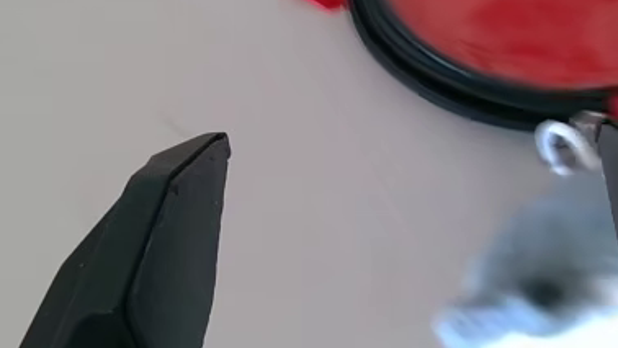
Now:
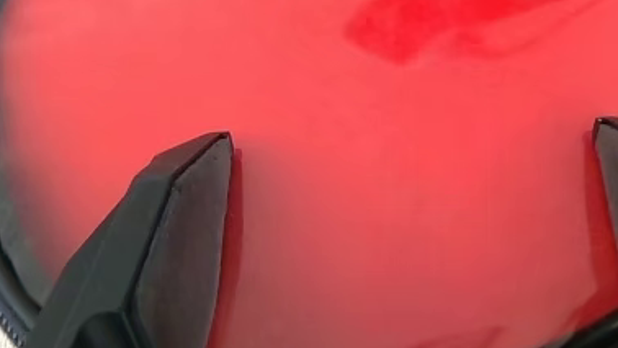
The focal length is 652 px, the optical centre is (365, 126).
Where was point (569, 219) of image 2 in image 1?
[608, 63]
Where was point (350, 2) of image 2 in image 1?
out of view
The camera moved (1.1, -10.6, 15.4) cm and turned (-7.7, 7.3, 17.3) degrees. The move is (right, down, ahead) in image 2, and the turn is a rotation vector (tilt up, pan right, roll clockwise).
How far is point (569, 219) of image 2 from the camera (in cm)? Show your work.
Same point in image 1: (608, 63)
Lens distortion: small
Without the rotation = (608, 63) rotated by (7.7, -7.3, -17.3) degrees = (482, -79)
Parallax in y = -79 - 219 = -298 px
Pixels from centre = -79 - 126 = -205 px
Depth = (focal length * move down - pixels from centre * move ahead) / parallax = (652 * (-10.6) - (-205) * 15.4) / (-298) = (-6911.2 - (-3157)) / (-298) = -3754.2 / (-298) = 12.6 cm
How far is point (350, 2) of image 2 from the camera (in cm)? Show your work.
Same point in image 1: out of view, so can't triangulate
Depth: about 14.8 cm
